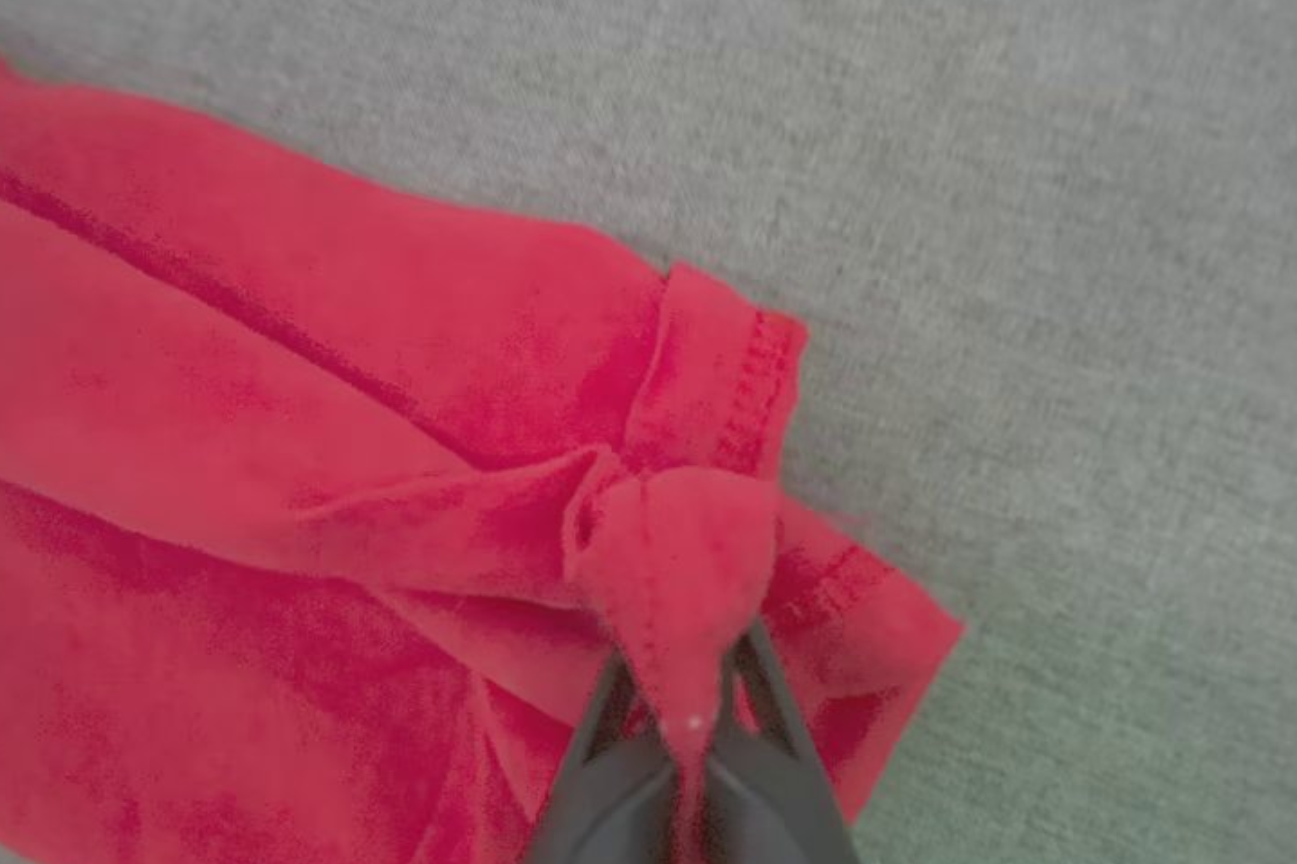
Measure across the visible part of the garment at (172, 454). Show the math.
True span ~ 12.1 cm
Endpoints: (30, 857), (280, 148)
Apparent span = sqrt((280 - 30)**2 + (857 - 148)**2) = 752 px
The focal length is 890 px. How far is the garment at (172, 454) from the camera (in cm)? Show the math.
Depth = focal length * true span / apparent span = 890 * 12.1 / 752 = 14.3 cm
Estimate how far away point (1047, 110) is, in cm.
14.3
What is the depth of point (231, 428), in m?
0.128
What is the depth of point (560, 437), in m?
0.129
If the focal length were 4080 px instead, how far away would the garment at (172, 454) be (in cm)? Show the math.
Depth = focal length * true span / apparent span = 4080 * 12.1 / 752 = 65.6 cm
